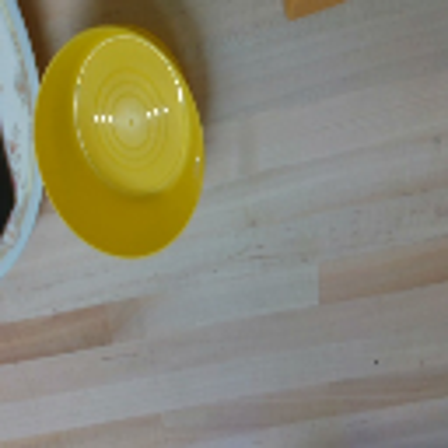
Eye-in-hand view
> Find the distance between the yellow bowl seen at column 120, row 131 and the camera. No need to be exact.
32 cm
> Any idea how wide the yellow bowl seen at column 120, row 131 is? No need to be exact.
11 cm
